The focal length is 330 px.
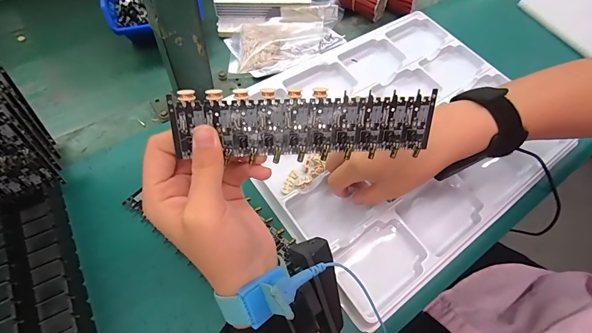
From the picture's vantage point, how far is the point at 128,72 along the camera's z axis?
424 mm

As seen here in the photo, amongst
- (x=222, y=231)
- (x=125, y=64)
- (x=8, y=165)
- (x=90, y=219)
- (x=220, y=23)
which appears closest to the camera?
(x=222, y=231)

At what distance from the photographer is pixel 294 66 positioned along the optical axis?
41.7cm

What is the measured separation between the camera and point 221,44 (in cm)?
46.5

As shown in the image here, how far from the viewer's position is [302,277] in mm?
202

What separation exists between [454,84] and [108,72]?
0.452 m

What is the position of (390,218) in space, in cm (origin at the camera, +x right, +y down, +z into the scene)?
(9.4, 5.2, 32.4)

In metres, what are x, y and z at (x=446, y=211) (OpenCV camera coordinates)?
(0.162, 0.048, 0.347)

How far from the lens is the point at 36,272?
282 millimetres

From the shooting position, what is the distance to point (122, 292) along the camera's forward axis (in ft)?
0.923

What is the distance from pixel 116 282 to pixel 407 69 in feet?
1.341

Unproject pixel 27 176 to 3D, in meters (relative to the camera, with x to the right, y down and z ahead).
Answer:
(-0.228, 0.009, 0.279)

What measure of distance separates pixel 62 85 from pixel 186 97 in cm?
32.4

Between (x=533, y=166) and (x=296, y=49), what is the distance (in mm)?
320

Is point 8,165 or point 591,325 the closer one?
point 591,325

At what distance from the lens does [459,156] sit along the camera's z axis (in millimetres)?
266

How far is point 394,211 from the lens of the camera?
328mm

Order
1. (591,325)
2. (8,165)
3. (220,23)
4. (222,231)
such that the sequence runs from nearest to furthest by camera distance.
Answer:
(222,231) < (591,325) < (8,165) < (220,23)

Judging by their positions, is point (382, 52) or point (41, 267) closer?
point (41, 267)

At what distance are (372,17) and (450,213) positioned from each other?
0.311 meters

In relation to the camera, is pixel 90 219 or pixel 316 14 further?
pixel 316 14

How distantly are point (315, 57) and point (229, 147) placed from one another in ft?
0.856

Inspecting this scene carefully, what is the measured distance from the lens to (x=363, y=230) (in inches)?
12.53
